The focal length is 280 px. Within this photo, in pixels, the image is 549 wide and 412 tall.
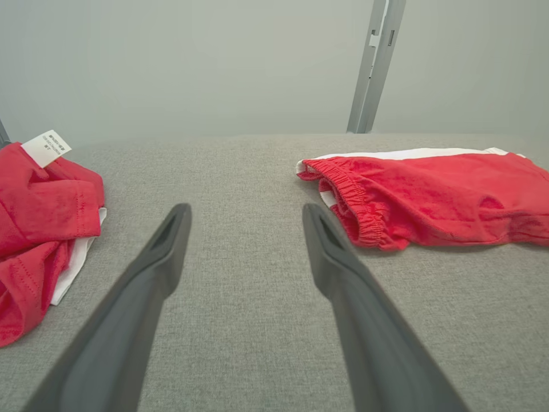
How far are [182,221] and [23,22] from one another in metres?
0.820

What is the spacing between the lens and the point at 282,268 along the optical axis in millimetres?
239

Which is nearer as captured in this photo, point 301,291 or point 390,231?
point 301,291

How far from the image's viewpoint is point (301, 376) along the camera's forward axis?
18.2 centimetres

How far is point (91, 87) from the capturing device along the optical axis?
2.122 ft

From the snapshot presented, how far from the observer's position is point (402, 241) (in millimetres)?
259

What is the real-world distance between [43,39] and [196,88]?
0.375 metres

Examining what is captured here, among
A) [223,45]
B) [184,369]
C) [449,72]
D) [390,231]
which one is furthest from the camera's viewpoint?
[449,72]

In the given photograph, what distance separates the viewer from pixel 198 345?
0.187 m

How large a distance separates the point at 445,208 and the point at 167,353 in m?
0.255

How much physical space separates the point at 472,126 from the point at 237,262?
3.065ft

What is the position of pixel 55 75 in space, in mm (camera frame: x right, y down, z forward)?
(-545, -328, 613)

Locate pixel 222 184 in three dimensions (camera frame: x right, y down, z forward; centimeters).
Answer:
(-6.1, -2.6, 32.7)

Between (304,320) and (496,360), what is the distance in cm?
12.9

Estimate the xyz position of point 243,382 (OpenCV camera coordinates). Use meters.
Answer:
(-0.019, 0.111, 0.175)

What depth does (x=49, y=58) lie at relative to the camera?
1.934 ft

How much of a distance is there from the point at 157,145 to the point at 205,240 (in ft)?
0.809

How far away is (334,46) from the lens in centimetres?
69.5

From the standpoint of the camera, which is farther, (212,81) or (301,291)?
(212,81)

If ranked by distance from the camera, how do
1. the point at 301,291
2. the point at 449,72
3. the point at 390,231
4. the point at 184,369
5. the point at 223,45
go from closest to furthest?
the point at 184,369, the point at 301,291, the point at 390,231, the point at 223,45, the point at 449,72

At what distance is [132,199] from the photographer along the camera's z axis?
0.298 m

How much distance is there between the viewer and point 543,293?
0.243 meters

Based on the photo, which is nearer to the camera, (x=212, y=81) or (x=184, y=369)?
(x=184, y=369)
